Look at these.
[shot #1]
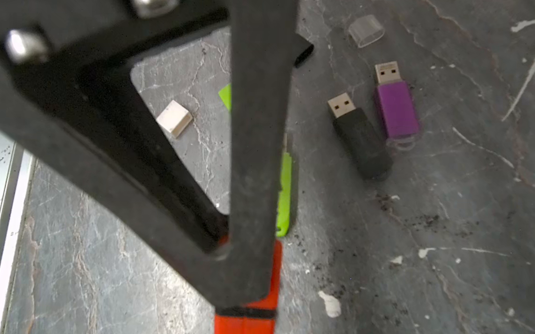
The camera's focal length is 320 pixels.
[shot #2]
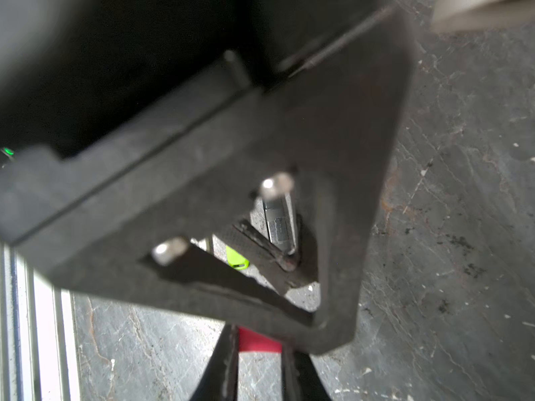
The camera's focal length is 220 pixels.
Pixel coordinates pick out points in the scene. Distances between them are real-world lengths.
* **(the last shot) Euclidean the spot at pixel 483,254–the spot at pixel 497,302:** 0.032 metres
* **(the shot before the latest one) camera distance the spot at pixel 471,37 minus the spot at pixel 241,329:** 0.115 metres
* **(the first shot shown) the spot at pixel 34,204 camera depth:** 0.202 metres
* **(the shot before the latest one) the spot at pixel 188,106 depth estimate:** 0.212 metres
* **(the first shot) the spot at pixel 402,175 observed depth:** 0.176 metres
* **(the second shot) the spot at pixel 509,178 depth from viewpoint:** 0.180 metres
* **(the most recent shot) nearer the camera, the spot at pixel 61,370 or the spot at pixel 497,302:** the spot at pixel 497,302
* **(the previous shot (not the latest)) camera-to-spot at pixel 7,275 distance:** 0.186 metres
